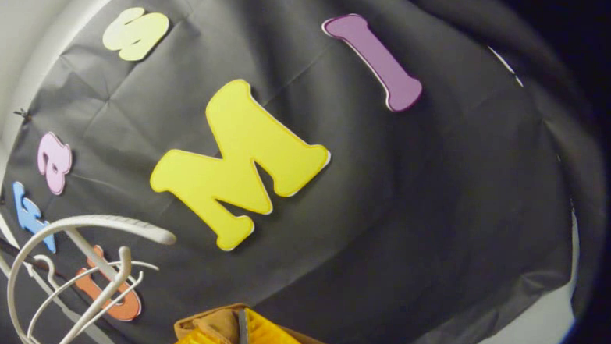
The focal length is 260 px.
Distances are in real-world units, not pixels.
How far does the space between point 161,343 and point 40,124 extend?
1.076 metres

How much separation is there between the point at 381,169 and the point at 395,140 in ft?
0.262

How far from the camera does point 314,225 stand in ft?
1.786

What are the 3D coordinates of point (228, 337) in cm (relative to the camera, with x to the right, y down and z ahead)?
(-3.1, 8.6, 8.8)

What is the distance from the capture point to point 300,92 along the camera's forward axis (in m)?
0.511

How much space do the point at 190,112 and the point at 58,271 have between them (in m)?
0.921

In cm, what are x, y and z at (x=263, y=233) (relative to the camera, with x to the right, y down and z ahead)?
(-9.3, 15.9, 55.0)

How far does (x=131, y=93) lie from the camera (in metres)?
0.544

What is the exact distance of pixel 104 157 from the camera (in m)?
0.548

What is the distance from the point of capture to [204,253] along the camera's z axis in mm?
554

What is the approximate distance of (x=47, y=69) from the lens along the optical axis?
524 mm

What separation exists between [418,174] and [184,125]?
55.3 cm

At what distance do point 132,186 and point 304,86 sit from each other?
515 millimetres

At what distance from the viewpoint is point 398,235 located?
555 millimetres

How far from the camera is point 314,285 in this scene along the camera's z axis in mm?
569

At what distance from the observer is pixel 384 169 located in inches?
20.72

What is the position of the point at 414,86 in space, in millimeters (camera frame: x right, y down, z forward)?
(261, -223, 507)

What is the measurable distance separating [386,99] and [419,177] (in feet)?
0.663
